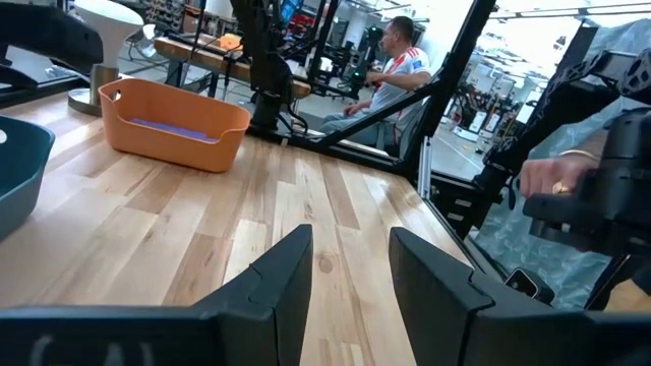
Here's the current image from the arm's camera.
- Give me the depth of point column 438, row 315.
a. 0.115m
b. 0.282m
c. 0.073m
d. 0.180m
- c. 0.073m
- What is the distance between the camera and point column 74, row 180?
a. 0.381m
b. 0.228m
c. 0.137m
d. 0.637m
- a. 0.381m
- Between point column 180, row 195 and point column 111, row 258, what's closest to the camera?
a. point column 111, row 258
b. point column 180, row 195
- a. point column 111, row 258
